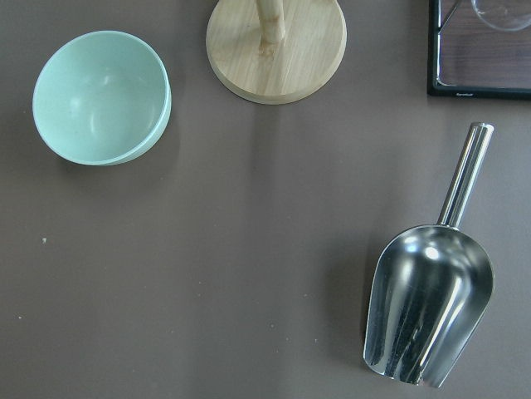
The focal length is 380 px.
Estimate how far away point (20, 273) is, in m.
0.401
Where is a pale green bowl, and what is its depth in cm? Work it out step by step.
Location: (100, 96)
Opposite edges: (32, 98), (171, 98)
Size in pixels = 171 − 32 = 139 px
Real size ≈ 13.6 cm
Distance = focal length × real size ÷ size in pixels = 380 × 13.6 ÷ 139 = 37.2 cm
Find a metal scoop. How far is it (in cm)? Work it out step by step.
Location: (428, 302)
Opposite edges: (400, 381), (485, 123)
Size in pixels = √((485 − 400)² + (381 − 123)²) = 272 px
Real size ≈ 23.7 cm
Distance = focal length × real size ÷ size in pixels = 380 × 23.7 ÷ 272 = 33.1 cm
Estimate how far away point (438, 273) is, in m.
0.342
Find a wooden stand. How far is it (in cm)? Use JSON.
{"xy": [276, 46], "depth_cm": 40.5}
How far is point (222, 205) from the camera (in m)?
0.393
